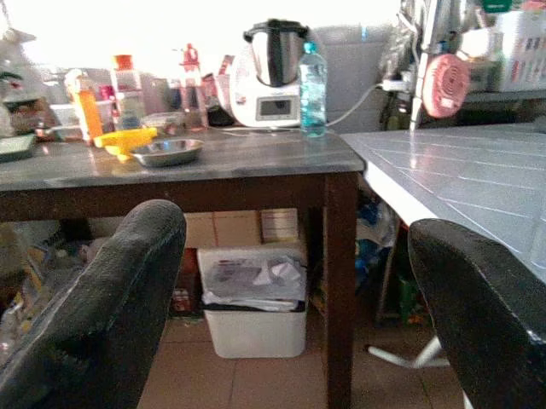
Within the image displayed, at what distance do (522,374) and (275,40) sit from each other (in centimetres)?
104.8

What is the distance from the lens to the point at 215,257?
4.042ft

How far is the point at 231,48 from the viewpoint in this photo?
1.23 meters

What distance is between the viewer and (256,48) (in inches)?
41.00

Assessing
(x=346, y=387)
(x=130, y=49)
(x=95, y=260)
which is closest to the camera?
(x=95, y=260)

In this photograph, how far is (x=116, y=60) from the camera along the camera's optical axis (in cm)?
103.2

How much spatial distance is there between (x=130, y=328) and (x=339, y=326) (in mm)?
820

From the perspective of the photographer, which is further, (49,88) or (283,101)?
(49,88)

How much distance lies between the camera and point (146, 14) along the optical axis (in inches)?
46.82

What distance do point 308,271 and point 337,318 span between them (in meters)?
0.49

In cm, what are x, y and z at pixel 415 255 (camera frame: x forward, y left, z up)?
(10.1, -4.1, -1.6)

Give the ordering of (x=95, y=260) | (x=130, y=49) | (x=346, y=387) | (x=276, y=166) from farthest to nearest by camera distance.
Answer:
(x=130, y=49), (x=346, y=387), (x=276, y=166), (x=95, y=260)

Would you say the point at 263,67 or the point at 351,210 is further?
the point at 263,67

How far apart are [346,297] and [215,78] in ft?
2.80

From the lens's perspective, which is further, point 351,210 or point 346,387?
point 346,387

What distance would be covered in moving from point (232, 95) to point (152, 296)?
1.05 m

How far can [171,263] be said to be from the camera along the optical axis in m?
0.09

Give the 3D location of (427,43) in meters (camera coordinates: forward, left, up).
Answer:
(0.874, -0.389, 0.405)

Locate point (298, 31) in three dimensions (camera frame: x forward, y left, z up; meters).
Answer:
(1.007, -0.068, 0.500)

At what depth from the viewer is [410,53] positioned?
103.3cm

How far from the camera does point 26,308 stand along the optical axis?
1.23 meters

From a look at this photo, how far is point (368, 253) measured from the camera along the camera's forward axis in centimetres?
101.1

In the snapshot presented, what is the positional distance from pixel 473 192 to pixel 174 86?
1.07 metres
